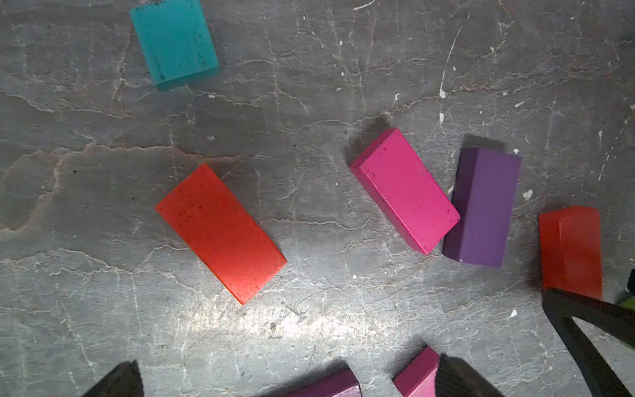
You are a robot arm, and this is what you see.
Looking at point (507, 283) and point (240, 312), what sits nearer the lens is point (240, 312).
From the viewpoint, point (571, 84) is farther than point (81, 259) by approximately 7.2 cm.
A string stretched from point (280, 268) to point (507, 283) would measure 15.1 cm.
The distance between the camera and point (140, 92) comes out to 14.7 cm.
From the viewpoint of this photo, point (280, 268) is 15.9 cm away.
The range from the camera to point (566, 36) is 21.3 cm.
The Euclidean distance from point (140, 92) to point (566, 36) measures 24.7 cm.
